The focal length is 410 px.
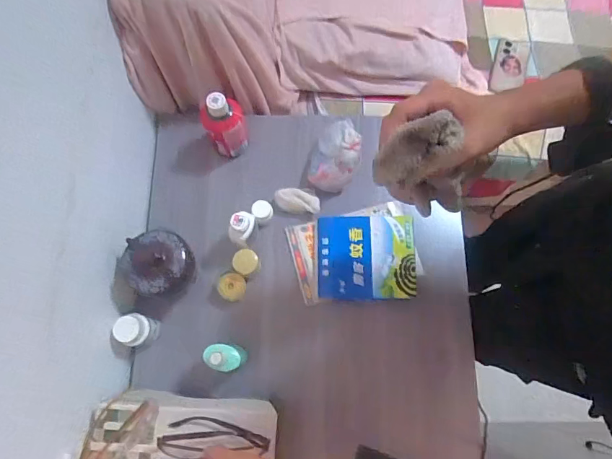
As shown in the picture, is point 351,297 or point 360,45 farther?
point 360,45

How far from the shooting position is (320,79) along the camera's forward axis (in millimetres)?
950

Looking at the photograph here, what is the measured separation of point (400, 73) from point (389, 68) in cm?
3.0

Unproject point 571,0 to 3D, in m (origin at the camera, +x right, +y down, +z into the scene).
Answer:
(0.761, -0.656, 1.184)

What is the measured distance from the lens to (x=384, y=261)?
2.280 ft

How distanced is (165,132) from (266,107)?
0.199 m

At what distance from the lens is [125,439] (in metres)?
0.528

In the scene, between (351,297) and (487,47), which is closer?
(351,297)

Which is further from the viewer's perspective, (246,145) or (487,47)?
(487,47)

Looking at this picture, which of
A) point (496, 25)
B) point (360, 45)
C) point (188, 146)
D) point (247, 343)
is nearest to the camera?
point (247, 343)

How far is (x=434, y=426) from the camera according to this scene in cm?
66.9

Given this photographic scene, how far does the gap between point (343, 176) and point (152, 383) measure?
45.3 cm

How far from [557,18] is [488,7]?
213 mm

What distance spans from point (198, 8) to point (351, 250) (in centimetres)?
45.6

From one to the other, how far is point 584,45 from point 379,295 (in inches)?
38.33

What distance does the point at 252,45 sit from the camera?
2.467 ft

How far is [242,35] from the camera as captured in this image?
72.0cm

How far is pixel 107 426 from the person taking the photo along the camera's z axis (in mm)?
531

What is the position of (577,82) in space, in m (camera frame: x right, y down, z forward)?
(0.249, -0.135, 0.379)

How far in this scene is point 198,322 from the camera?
68.6 centimetres

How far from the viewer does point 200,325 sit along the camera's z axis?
68.4 centimetres

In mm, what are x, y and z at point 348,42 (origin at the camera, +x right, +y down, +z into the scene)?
(95, -412, 914)

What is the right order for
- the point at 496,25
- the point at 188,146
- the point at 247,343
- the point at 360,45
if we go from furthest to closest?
the point at 496,25, the point at 360,45, the point at 188,146, the point at 247,343
